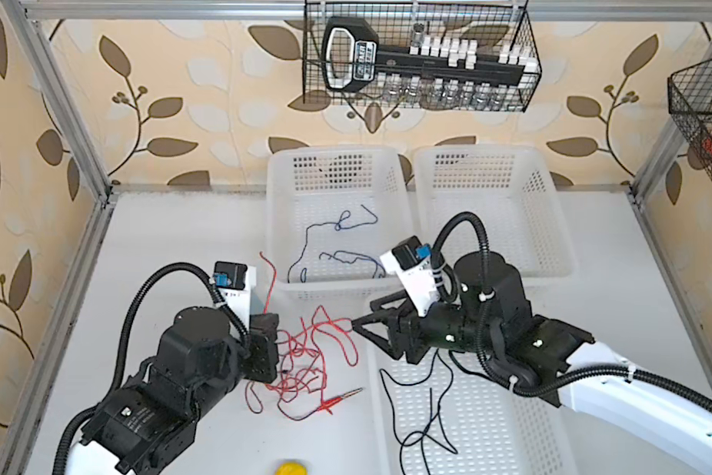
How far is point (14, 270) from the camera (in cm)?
96.0
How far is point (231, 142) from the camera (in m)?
1.167
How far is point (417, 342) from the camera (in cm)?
69.6
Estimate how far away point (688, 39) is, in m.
0.991
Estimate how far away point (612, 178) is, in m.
1.238
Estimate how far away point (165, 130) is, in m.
1.142
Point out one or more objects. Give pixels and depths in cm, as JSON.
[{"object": "black cable", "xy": [434, 409], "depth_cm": 90.6}, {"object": "black socket holder tool", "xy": [352, 55], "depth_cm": 85.1}]
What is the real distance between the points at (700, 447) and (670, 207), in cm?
85.3
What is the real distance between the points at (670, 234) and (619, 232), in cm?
10.3
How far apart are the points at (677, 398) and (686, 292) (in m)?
0.724
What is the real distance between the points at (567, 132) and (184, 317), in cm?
89.1
